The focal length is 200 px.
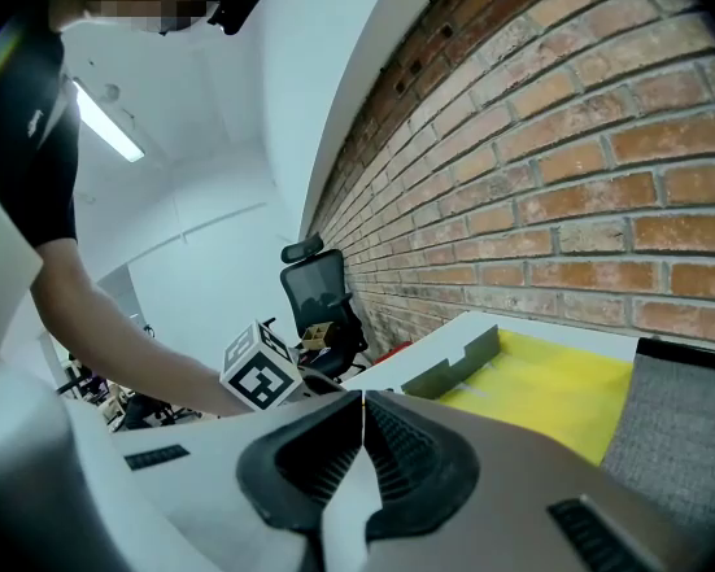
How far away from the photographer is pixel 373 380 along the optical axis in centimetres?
34.9

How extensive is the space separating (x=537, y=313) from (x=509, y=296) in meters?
0.070

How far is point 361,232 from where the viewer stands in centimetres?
94.2

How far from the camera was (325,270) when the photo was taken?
1328mm

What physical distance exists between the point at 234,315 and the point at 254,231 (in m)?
1.116

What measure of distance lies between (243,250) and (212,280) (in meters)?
0.559

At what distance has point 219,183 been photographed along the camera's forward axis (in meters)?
2.155

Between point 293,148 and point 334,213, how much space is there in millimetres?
462

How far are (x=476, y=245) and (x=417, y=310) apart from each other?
38.5 cm

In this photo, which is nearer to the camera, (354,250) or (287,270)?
(354,250)

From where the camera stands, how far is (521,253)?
30.0 cm

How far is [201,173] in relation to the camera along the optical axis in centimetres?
206.2

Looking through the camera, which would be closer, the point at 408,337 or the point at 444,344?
the point at 444,344

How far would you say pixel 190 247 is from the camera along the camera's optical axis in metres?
2.099

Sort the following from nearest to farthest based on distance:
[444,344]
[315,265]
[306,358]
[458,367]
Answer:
[458,367]
[444,344]
[306,358]
[315,265]

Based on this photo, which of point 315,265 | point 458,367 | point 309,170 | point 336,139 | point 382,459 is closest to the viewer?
point 382,459

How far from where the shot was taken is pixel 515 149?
0.770 ft

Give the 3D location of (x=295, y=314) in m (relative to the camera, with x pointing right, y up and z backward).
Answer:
(-0.453, -0.206, -1.386)

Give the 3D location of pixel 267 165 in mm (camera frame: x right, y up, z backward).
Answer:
(-1230, 1637, -2318)

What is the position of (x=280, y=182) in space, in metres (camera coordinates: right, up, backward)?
(-0.818, 1.097, -1.881)

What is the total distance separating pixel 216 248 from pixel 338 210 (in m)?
2.006

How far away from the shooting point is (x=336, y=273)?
1301mm

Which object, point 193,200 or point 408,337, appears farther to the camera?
point 193,200
